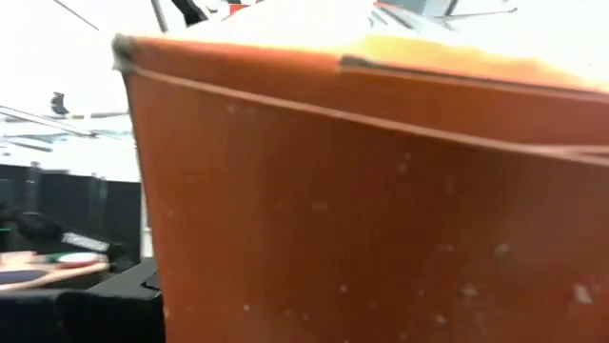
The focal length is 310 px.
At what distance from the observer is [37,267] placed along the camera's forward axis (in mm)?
2063

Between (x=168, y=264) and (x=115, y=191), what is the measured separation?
171.41 inches

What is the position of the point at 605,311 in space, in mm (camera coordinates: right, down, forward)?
(48, 21, 48)

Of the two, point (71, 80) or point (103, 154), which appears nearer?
point (71, 80)

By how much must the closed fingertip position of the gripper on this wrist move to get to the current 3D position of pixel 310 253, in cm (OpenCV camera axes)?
(-0.9, -0.4, -5.1)

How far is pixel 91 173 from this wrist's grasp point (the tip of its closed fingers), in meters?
4.316

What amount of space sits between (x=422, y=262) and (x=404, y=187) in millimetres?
14

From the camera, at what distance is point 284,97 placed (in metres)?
0.051

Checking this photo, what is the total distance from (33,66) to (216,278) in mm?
3570

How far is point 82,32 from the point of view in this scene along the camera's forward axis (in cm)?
239.7

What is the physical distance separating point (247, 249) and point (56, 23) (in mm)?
3081

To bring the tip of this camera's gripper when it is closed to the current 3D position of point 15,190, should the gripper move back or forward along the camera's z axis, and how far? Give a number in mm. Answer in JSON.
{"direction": "forward", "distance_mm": 2888}

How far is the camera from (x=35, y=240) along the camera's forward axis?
2555 mm

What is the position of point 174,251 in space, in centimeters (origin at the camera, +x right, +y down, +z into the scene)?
(-2.5, 1.5, 6.2)

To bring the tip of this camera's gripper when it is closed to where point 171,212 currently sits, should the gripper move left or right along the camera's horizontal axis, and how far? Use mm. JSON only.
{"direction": "left", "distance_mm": 36}

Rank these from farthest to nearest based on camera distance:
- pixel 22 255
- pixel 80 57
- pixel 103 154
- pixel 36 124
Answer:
pixel 103 154 → pixel 36 124 → pixel 80 57 → pixel 22 255

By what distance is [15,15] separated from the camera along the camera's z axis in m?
2.166

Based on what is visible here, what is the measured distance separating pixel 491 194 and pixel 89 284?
2905mm

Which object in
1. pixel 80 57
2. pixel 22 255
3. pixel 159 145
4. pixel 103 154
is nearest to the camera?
pixel 159 145

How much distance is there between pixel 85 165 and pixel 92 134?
381 mm

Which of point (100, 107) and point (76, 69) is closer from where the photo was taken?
point (76, 69)

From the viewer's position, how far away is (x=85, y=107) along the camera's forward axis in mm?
3401

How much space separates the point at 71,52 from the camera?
258.9cm

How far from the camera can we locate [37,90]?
2945 mm

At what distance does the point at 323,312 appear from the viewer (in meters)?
0.060

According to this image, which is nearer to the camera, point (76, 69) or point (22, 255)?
point (22, 255)

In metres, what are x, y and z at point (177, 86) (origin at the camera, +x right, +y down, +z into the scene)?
(-0.021, -0.015, 0.053)
